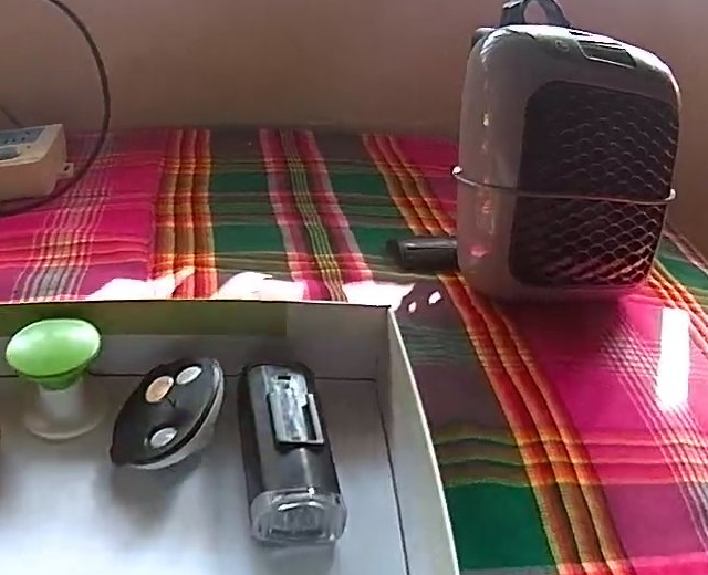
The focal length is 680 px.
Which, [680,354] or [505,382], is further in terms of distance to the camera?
[680,354]

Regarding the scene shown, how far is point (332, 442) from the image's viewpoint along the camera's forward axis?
231 mm

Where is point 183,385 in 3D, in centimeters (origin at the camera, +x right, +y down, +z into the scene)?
(-5.6, 3.2, 21.7)

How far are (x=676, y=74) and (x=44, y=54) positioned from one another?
1.684ft

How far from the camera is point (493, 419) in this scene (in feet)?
0.843

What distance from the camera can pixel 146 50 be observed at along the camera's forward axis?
474mm

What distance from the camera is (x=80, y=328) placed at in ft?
0.725

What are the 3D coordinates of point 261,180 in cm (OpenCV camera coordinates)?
(-5.5, -6.8, 42.7)

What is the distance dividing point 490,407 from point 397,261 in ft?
0.369

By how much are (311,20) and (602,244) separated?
282mm

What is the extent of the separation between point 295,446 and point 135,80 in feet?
1.245

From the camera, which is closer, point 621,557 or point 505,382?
point 621,557

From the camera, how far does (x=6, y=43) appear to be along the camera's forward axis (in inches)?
17.53

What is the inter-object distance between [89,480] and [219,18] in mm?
379

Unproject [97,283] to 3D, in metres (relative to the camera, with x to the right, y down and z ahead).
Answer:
(-0.118, -0.004, 0.304)

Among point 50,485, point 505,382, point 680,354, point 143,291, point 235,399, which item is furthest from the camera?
point 680,354

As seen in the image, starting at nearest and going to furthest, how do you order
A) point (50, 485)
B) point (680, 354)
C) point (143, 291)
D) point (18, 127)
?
point (50, 485) → point (143, 291) → point (680, 354) → point (18, 127)

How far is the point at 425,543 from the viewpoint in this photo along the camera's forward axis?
0.590 ft

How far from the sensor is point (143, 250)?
1.102 ft

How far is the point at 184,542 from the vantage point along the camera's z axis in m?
0.187

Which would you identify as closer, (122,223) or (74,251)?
(74,251)

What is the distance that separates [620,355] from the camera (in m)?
0.315

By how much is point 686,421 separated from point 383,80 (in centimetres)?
34.1
